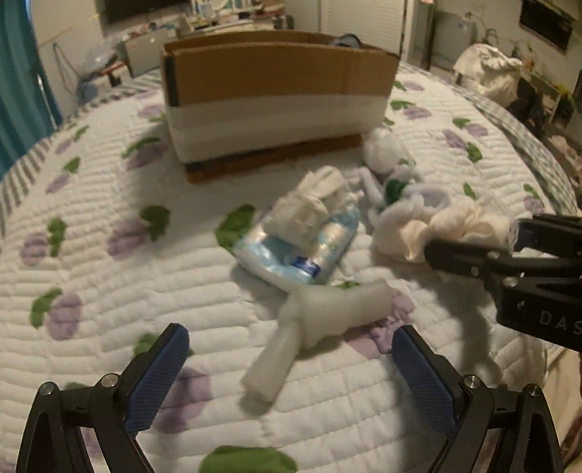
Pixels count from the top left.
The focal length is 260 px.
[request] Check which of the cardboard box at column 279, row 96 and the blue tissue pack at column 296, row 245 is farther from the camera.
[reply] The cardboard box is the farther one.
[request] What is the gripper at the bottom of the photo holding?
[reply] Nothing; its jaws are open.
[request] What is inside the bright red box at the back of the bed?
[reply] The box is brown and white, not red; its contents are mostly hidden.
[request] Let me know the depth of the rolled white cloth at column 313, row 209. [cm] A rough figure will do.
[reply] Somewhere near 13 centimeters.
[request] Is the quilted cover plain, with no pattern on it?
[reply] No, it has purple and green patches.
[request] What's the straight distance from the blue tissue pack at column 296, row 245 over to the cardboard box at column 279, row 96? [cm] A rough figure will do.
[reply] Around 12 centimeters.
[request] Distance between the rolled white cloth at column 313, row 209 and the spot at column 93, row 281 please
[cm] A rough figure will do.
[reply] Somewhere around 19 centimeters.
